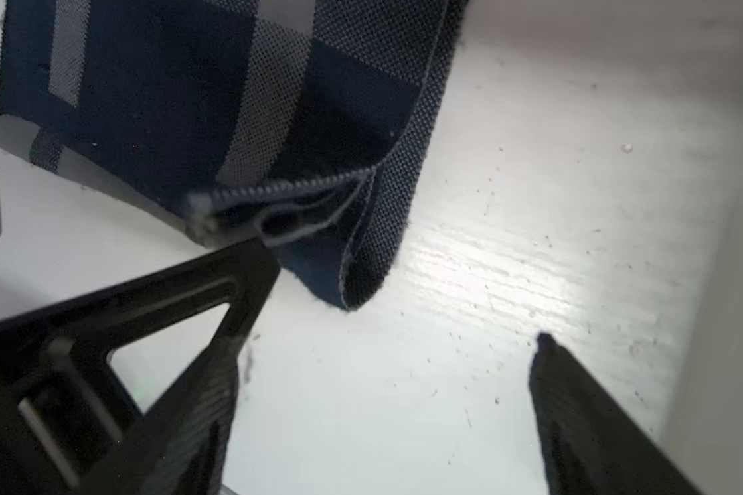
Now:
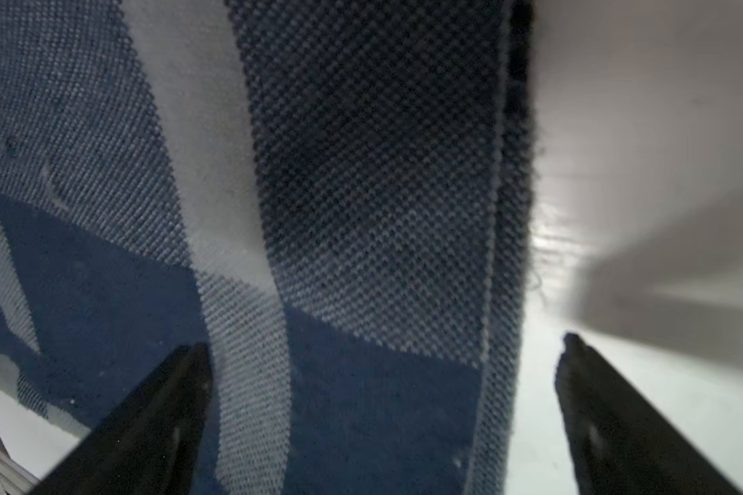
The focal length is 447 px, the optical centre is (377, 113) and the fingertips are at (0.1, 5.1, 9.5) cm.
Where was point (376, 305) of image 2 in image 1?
[373, 37]
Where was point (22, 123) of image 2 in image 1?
out of view
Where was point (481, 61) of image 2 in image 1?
out of view
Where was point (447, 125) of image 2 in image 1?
out of view
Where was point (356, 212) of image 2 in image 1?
out of view
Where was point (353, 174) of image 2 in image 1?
out of view
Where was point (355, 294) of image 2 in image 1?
[362, 28]
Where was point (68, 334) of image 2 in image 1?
[112, 86]
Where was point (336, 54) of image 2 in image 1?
out of view
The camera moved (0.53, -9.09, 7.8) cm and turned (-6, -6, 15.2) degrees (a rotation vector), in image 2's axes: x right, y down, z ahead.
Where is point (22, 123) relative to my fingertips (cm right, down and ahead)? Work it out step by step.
Same point in image 1: out of view, so can't triangulate
Depth by eye ≈ 14.5 cm
Right of the camera = (x − centre x) × depth / focal length = (22 − 377) × 14.5 / 447 = -11.5 cm
Down from the camera = (y − centre y) × depth / focal length = (123 − 113) × 14.5 / 447 = 0.3 cm
From the fingertips = (right, down, depth) − fingertips = (-11.5, 0.3, 14.5) − (0.1, 5.1, 9.5) = (-11.6, -4.8, 5.0) cm
Between the fingers? no
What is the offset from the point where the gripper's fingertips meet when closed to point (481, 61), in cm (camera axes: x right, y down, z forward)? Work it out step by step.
Same point in image 1: out of view, so can't triangulate
Depth by eye ≈ 8.7 cm
Right of the camera = (x − centre x) × depth / focal length = (481 − 377) × 8.7 / 447 = 2.0 cm
Down from the camera = (y − centre y) × depth / focal length = (61 − 113) × 8.7 / 447 = -1.0 cm
From the fingertips = (right, down, depth) − fingertips = (2.0, -1.0, 8.7) − (0.1, 5.1, 9.5) = (1.9, -6.1, -0.8) cm
Between the fingers? no
